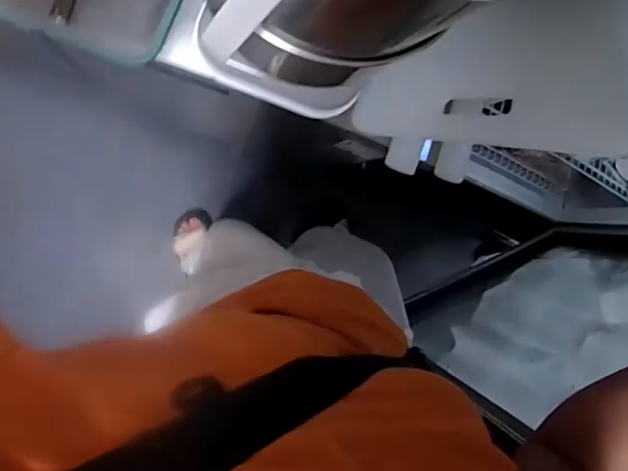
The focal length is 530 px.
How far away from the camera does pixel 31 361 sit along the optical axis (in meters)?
0.212

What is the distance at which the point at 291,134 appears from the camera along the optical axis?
141.3cm

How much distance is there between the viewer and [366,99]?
0.606 meters

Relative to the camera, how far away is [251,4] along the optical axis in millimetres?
262

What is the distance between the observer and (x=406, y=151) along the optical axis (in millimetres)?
629

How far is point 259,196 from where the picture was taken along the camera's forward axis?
149.7 cm

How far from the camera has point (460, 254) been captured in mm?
1580
